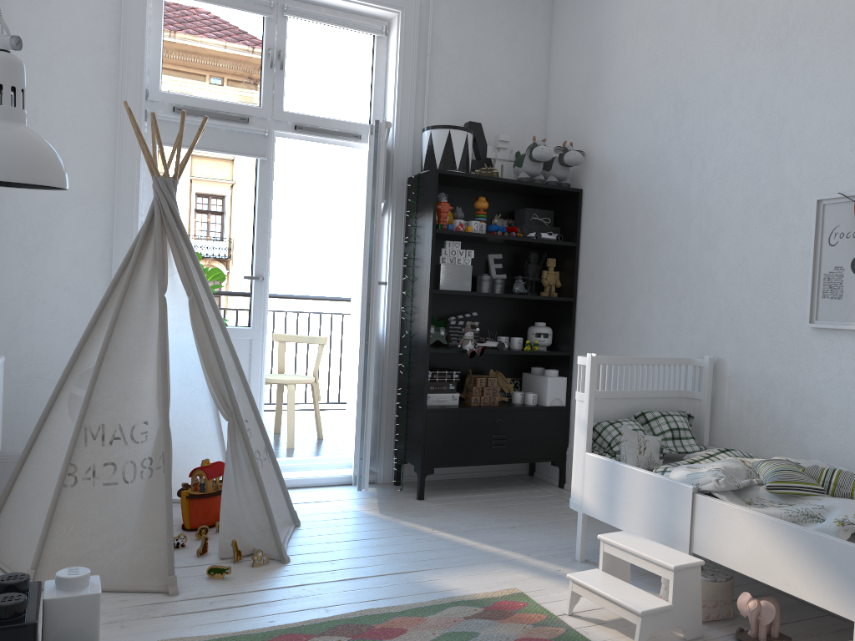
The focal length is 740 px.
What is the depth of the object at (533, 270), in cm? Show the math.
Edge pixels: (537, 252), (528, 294)
Real size ≈ 24.7 cm
Size in the image = √((537 - 528)² + (294 - 252)²) = 43 px
Depth = focal length · real size / size in the image = 740 · 24.7 / 43 = 425.1 cm
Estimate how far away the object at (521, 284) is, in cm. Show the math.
Edge pixels: (491, 283), (559, 283)
Real size ≈ 37.7 cm
Size in the image = 559 - 491 = 68 px
Depth = focal length · real size / size in the image = 740 · 37.7 / 68 = 410.3 cm
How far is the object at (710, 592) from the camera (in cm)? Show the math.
Edge pixels: (659, 593), (733, 593)
Real size ≈ 25.2 cm
Size in the image = 733 - 659 = 74 px
Depth = focal length · real size / size in the image = 740 · 25.2 / 74 = 252.0 cm
